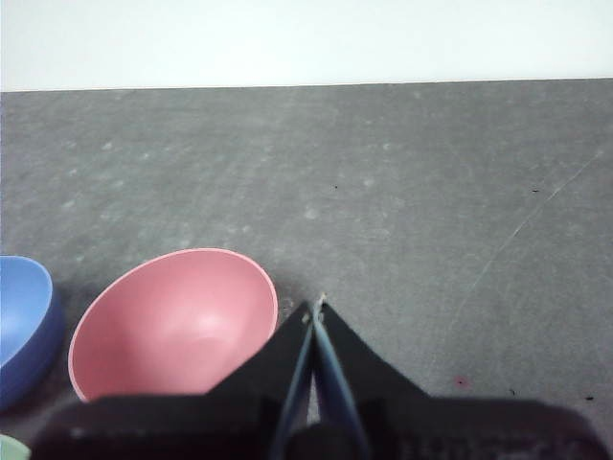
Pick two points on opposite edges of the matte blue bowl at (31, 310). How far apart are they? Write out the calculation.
Real size ≈ 10.5 cm
Opposite edges: (32, 260), (32, 387)
Size in the image = 387 − 260 = 127 px
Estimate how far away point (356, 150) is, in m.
0.585
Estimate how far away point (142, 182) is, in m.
0.581
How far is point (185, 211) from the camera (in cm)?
52.5
